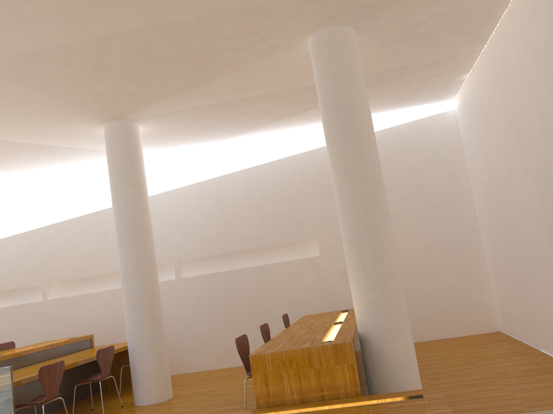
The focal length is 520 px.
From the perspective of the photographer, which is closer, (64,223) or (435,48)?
(435,48)

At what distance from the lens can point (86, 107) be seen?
563 centimetres

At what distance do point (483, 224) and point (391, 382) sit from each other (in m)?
3.56

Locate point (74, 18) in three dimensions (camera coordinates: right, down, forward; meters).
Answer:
(-1.50, -1.40, 3.86)

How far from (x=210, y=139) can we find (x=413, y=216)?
3.06 meters

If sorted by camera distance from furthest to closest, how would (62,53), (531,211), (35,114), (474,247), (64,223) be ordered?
1. (64,223)
2. (474,247)
3. (35,114)
4. (531,211)
5. (62,53)

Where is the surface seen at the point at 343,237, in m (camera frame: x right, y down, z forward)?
(0.56, 0.25, 4.29)

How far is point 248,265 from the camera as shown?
779 cm

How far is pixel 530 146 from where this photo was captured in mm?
4519

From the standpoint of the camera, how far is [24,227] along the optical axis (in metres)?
8.43

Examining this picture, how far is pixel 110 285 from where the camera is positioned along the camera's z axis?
8.14 meters

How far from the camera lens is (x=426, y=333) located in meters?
7.01

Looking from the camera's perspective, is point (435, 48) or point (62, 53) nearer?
point (62, 53)

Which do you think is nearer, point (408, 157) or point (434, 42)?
point (434, 42)

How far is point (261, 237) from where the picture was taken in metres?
7.58

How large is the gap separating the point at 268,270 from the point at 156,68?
3.61m

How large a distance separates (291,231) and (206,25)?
387cm

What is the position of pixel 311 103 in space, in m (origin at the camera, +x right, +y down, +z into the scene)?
(0.44, -1.28, 6.37)

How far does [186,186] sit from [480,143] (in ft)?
13.8

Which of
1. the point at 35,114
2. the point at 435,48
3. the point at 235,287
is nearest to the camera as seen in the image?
the point at 435,48

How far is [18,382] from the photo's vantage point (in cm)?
457

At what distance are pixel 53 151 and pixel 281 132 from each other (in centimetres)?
316

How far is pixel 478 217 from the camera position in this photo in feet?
23.0
